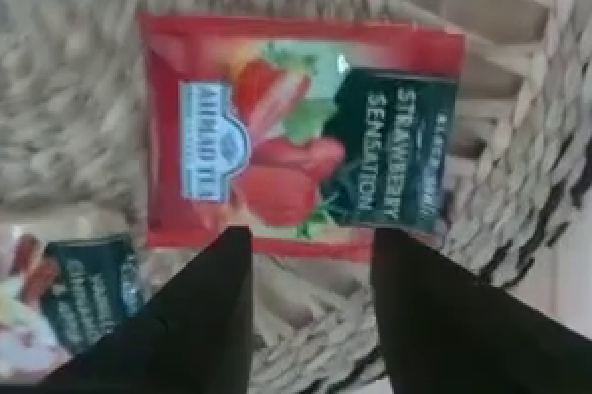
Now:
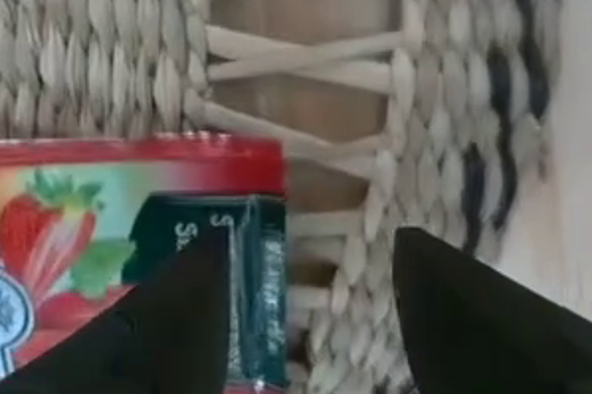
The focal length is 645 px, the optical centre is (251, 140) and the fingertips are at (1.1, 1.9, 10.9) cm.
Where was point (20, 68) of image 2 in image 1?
out of view
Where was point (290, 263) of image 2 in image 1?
[452, 134]
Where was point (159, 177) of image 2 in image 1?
[362, 55]
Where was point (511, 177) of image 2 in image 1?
out of view
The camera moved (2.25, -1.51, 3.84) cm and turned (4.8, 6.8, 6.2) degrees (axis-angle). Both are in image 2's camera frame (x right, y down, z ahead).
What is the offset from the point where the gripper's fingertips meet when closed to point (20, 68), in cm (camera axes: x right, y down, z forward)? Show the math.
In image 1: out of view, so can't triangulate
Depth: about 11.1 cm
Right of the camera = (x - centre x) * depth / focal length = (20 - 251) * 11.1 / 645 = -4.0 cm
Down from the camera = (y - centre y) * depth / focal length = (68 - 140) * 11.1 / 645 = -1.2 cm
From the fingertips = (right, down, depth) - fingertips = (-4.0, -1.2, 11.1) - (1.1, 1.9, 10.9) = (-5.1, -3.1, 0.2) cm
Between the fingers? no
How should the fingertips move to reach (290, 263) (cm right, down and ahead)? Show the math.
In image 1: (452, 134)
Lens distortion: small
Without the rotation = (452, 134) rotated by (-4.8, -6.8, -6.2) degrees = (372, 170)
Disparity in y = 170 - 263 = -93 px
Pixels from centre = 170 - 140 = 30 px
Depth = (focal length * move down - pixels from centre * move ahead) / disparity = (645 * (-1.51) - 30 * 3.84) / (-93) = (-973.95 - 115.2) / (-93) = -1089.15 / (-93) = 11.7 cm
Right of the camera = (x - centre x) * depth / focal length = (290 - 251) * 11.7 / 645 = 0.7 cm
Down from the camera = (y - centre y) * depth / focal length = (263 - 140) * 11.7 / 645 = 2.2 cm
From the fingertips = (right, down, depth) - fingertips = (0.7, 2.2, 11.7) - (1.1, 1.9, 10.9) = (-0.4, 0.3, 0.8) cm
Between the fingers? maybe
